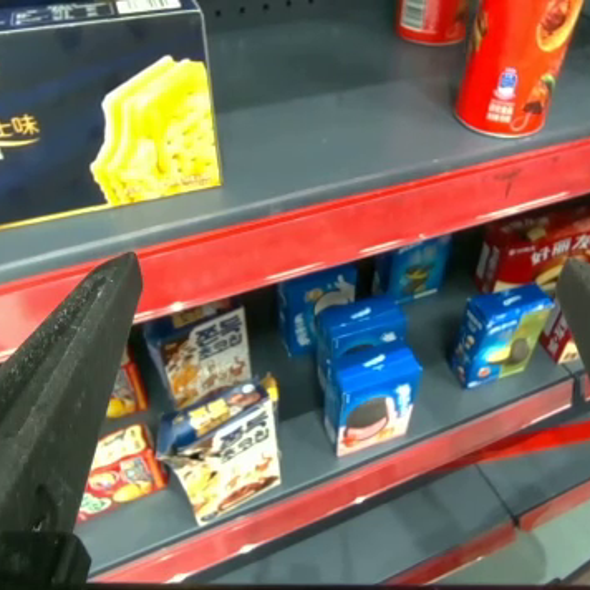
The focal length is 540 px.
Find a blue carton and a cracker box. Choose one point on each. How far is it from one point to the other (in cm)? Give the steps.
Blue carton: at (411, 267), depth ≈ 77.7 cm
Cracker box: at (38, 101), depth ≈ 20.2 cm
Offset across the image ≈ 25.2 cm
Depth offset = 77.7 - 20.2 = 57.5 cm
Straight-line distance = √(offset across the image² + depth offset²) = √(25.2² + 57.5²) = 62.8 cm
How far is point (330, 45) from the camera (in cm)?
47.2
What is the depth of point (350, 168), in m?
0.33
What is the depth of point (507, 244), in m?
0.78
